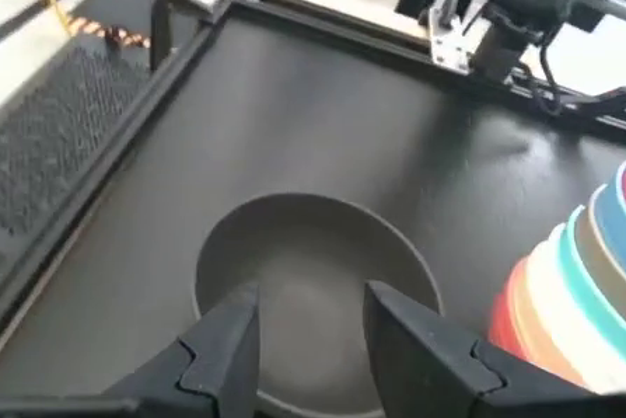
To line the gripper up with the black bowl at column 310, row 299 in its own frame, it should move 1.8 cm to the right and 11.5 cm down.
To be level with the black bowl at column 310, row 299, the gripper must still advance 20.8 cm.
